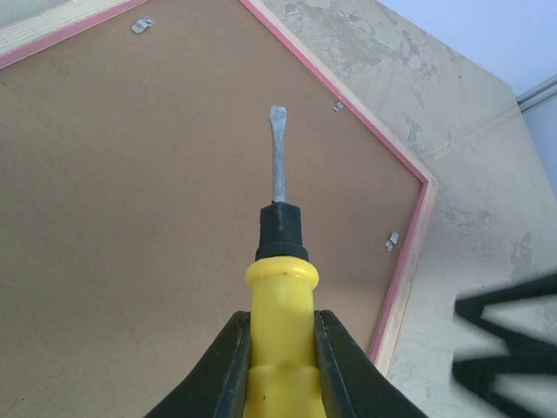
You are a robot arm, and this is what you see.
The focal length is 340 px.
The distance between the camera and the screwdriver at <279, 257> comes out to 8.5 cm.
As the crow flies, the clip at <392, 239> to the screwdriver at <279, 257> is 27.1 cm.
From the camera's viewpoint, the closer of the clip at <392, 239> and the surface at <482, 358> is the surface at <482, 358>.
